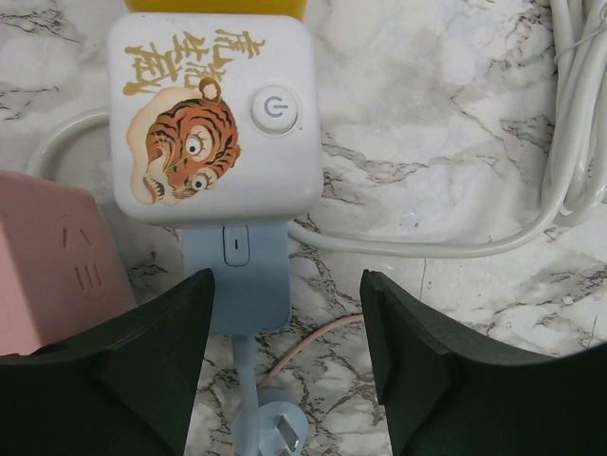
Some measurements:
Between the surface at (239, 38) and the surface at (63, 93), the one that comes first in depth is the surface at (239, 38).
The z-distance from the camera to the surface at (331, 199) is 0.196 m.
Seen from the camera, of the surface at (486, 162) and the surface at (233, 343) the further one is the surface at (486, 162).
The vector from the surface at (465, 99) to the surface at (331, 199) has a length of 0.094 m.
In the real scene, the surface at (239, 38) and the surface at (63, 93) are separated by 0.130 m, point to point.
Judging by eye, the surface at (322, 14) is 0.194 m from the camera.
